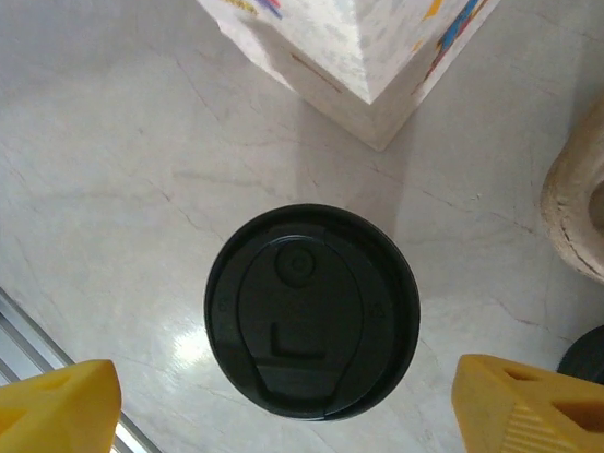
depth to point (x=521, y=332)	26.0 cm
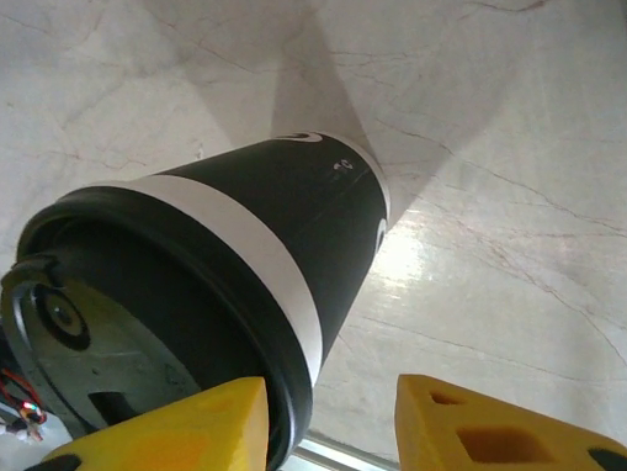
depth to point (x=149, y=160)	25.6 cm
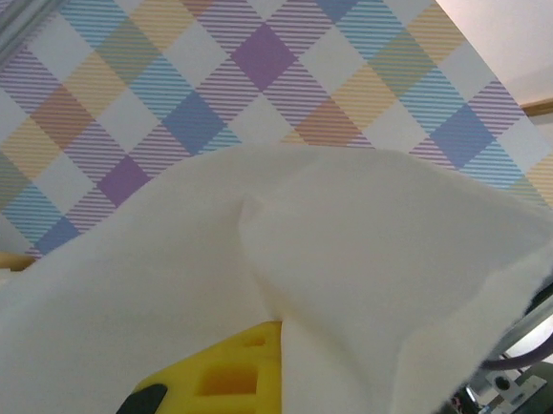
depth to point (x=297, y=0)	66.2 cm
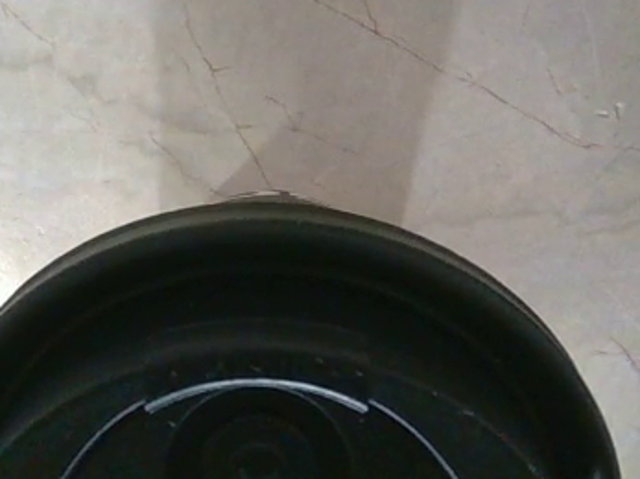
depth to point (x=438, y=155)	18.7 cm
